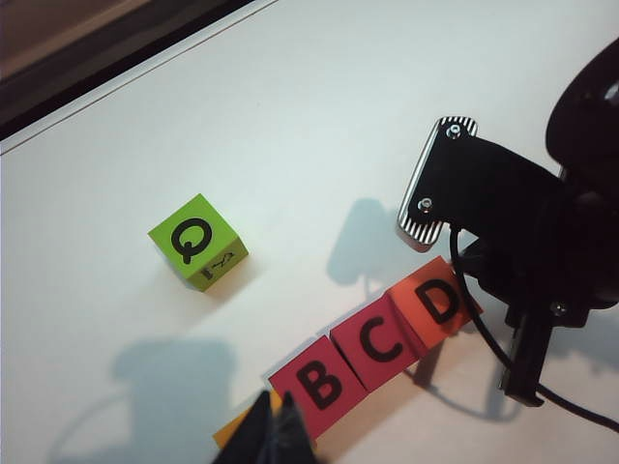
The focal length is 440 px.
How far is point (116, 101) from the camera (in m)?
0.442
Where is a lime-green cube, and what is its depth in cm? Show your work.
Location: (203, 246)
Edge pixels: (175, 213), (224, 273)
Apparent size = √((224 − 175)² + (273 − 213)²) = 77 px
Physical size ≈ 6.4 cm
Depth = focal length × physical size / apparent size = 440 × 6.4 / 77 = 36.6 cm
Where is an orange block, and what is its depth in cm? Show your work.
Location: (427, 297)
Edge pixels: (414, 272), (453, 332)
Apparent size = √((453 − 414)² + (332 − 272)²) = 72 px
Physical size ≈ 4.9 cm
Depth = focal length × physical size / apparent size = 440 × 4.9 / 72 = 29.9 cm
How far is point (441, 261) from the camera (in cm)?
32.5
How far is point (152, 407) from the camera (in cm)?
35.0
